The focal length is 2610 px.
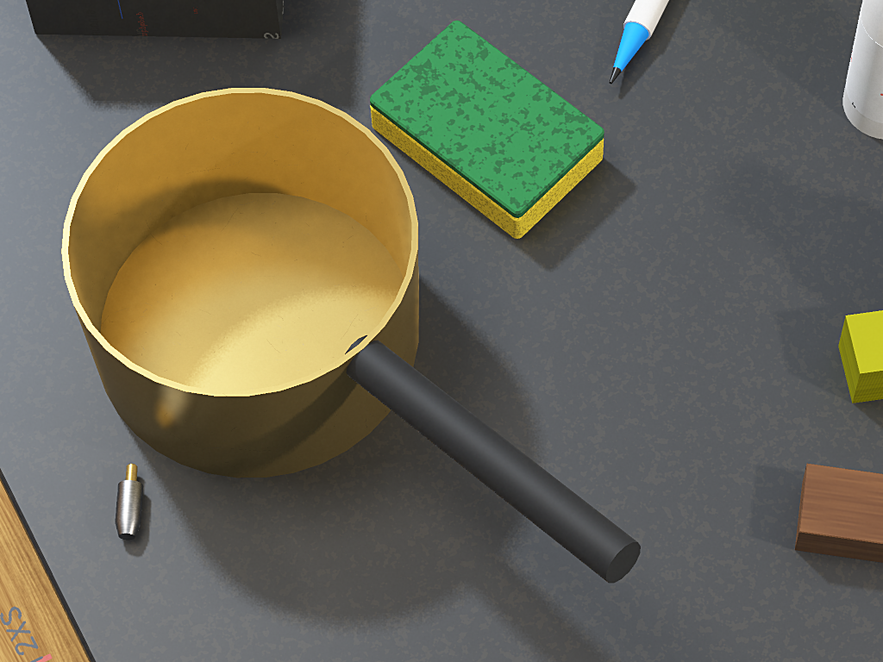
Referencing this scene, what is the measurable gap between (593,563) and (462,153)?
0.941ft

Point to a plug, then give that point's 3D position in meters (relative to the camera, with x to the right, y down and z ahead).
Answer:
(128, 504), at (-0.152, 0.084, 1.267)

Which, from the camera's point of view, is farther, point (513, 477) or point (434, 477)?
point (434, 477)

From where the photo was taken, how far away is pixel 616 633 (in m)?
1.243

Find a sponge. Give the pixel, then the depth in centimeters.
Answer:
[487,128], 134.5 centimeters

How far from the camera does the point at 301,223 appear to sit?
134.9 centimetres

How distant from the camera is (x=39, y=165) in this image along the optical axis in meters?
1.374

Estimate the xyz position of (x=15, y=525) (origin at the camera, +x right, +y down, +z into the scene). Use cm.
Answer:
(-32.2, 14.7, 196.5)

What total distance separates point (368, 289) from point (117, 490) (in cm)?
16.6

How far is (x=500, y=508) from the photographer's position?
50.19 inches

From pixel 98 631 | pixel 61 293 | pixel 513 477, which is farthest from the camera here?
pixel 61 293

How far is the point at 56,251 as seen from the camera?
134.9 centimetres

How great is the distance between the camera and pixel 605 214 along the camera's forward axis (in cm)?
135.2

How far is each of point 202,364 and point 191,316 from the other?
2.8cm

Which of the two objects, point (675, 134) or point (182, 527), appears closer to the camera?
point (182, 527)

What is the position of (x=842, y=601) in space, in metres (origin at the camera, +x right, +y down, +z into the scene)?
(0.192, 0.129, 1.248)

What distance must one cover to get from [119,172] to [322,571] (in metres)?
0.221

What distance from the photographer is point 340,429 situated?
1.266 meters

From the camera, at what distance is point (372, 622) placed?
1248mm
